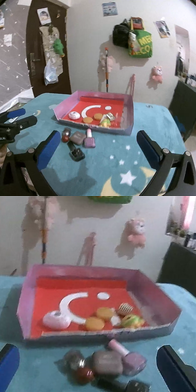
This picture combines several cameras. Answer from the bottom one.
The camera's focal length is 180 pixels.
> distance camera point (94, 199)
It's 111.1 centimeters away.
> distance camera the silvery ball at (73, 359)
It's 25.0 centimeters away.
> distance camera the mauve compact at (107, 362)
It's 26.2 centimeters away.
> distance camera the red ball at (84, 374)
It's 23.3 centimeters away.
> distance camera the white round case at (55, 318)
It's 31.9 centimeters away.
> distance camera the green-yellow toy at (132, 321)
It's 33.8 centimeters away.
